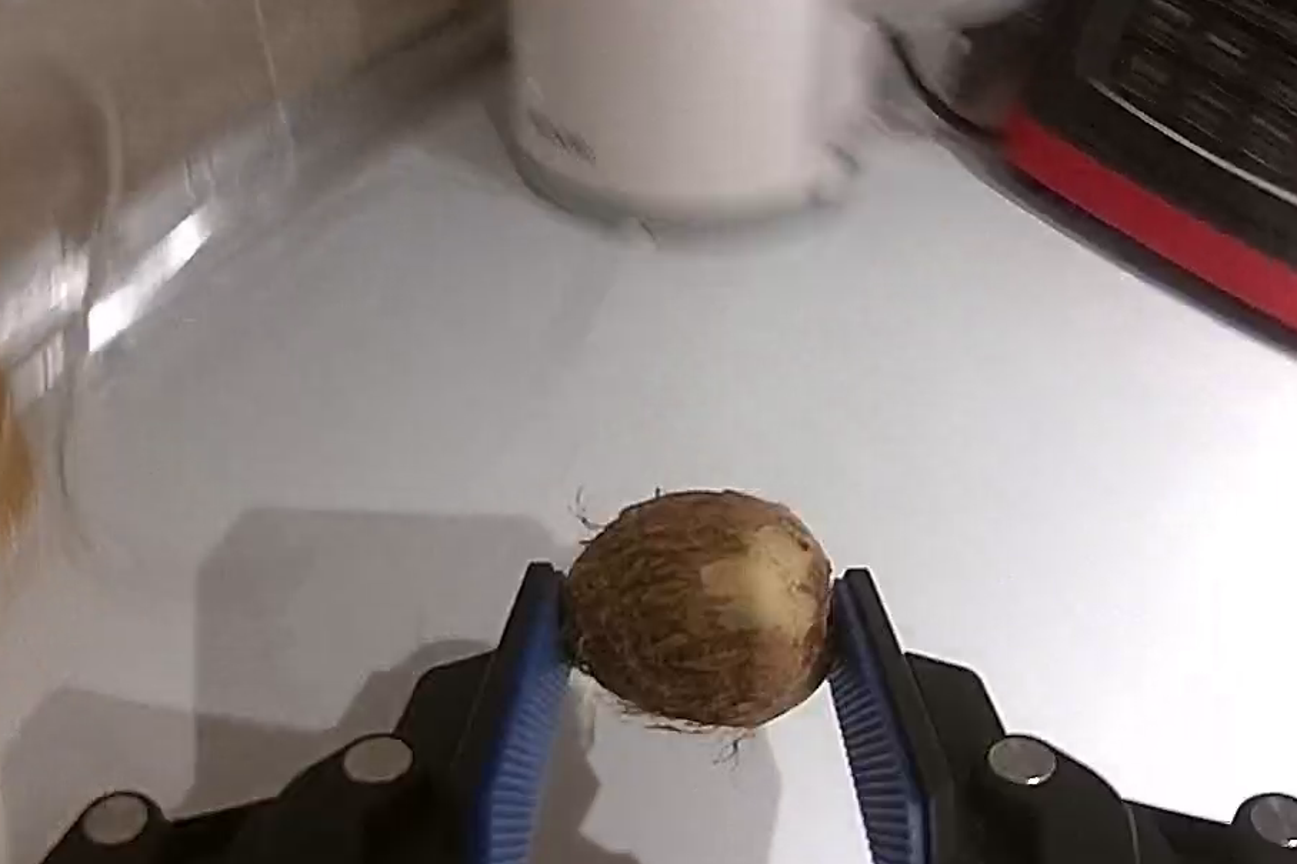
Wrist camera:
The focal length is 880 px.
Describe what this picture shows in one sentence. A black gripper with blue ridged pads holds a brown, hairy, roundish object over a white surface, with a white container and a black and red item blurred in the background.
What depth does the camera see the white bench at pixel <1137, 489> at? Roughly 9.3 inches.
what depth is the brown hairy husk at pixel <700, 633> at Roughly 3.8 inches.
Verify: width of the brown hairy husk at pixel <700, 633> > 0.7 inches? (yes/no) Yes.
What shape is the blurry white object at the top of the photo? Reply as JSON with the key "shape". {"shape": "cylinder"}
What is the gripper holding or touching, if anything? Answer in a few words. A brown, hairy, roundish object
